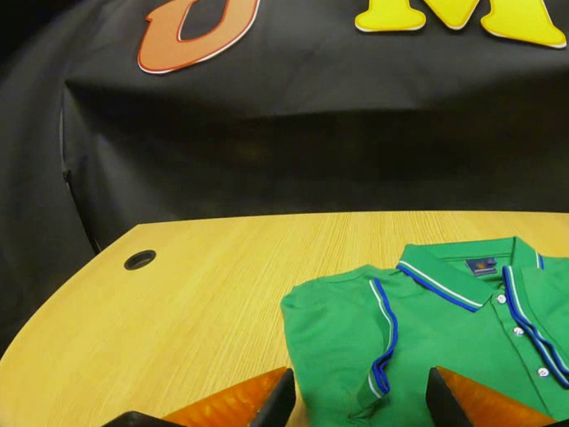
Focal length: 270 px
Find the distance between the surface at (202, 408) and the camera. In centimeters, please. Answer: 8.0 centimeters
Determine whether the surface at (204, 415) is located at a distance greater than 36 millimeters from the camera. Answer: Yes
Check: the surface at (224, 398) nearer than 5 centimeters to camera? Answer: No
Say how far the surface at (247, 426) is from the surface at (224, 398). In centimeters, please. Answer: 2.4 centimeters
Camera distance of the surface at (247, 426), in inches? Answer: 2.7 inches
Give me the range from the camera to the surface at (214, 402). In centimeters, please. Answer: 8.6 centimeters
